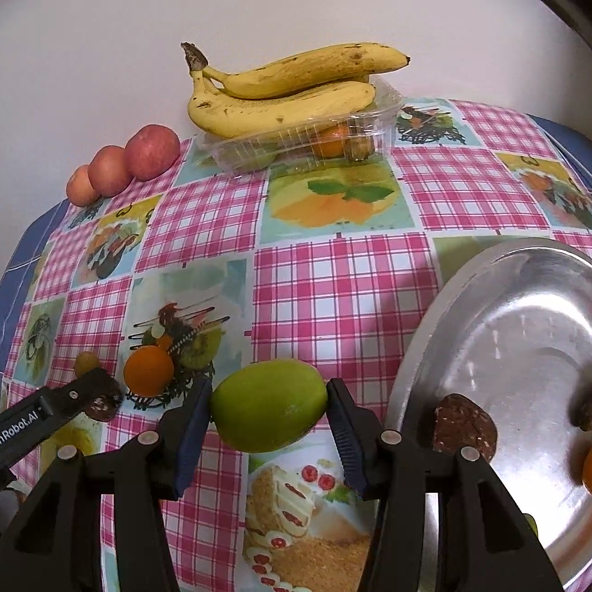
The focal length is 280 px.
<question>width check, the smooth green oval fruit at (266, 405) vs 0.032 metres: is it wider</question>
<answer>Yes</answer>
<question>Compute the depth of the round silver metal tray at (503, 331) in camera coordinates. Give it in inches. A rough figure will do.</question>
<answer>5 inches</answer>
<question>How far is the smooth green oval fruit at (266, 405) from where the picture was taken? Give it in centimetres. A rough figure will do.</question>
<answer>10 centimetres</answer>
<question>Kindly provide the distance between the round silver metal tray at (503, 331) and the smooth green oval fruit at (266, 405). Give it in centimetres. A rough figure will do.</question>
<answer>15 centimetres</answer>
